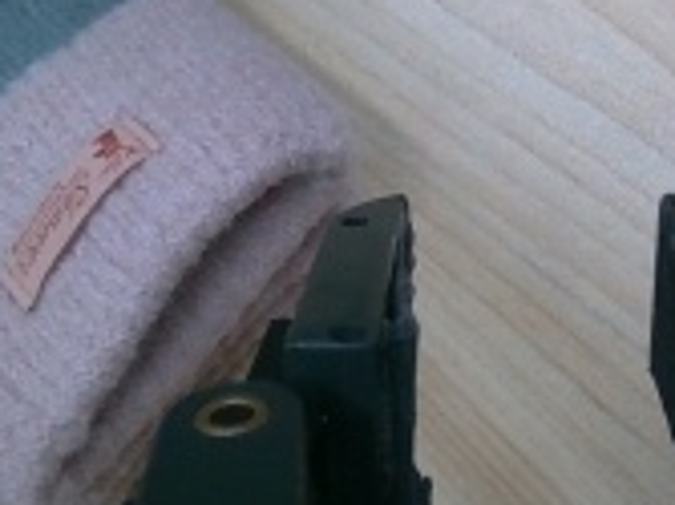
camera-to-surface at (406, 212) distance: 100 mm.
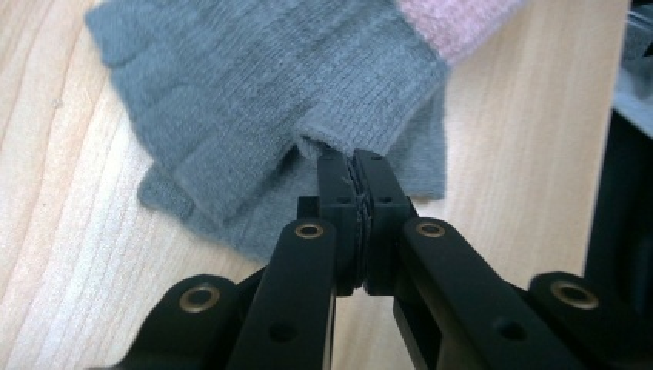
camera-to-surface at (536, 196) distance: 150 mm.
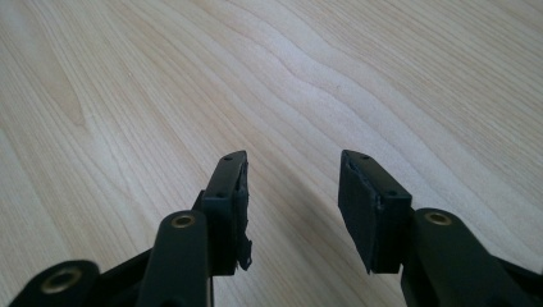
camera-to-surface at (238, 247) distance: 75 mm.
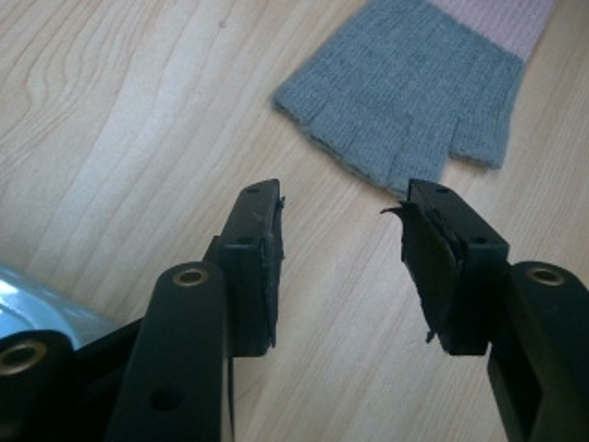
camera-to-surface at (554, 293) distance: 67 mm.
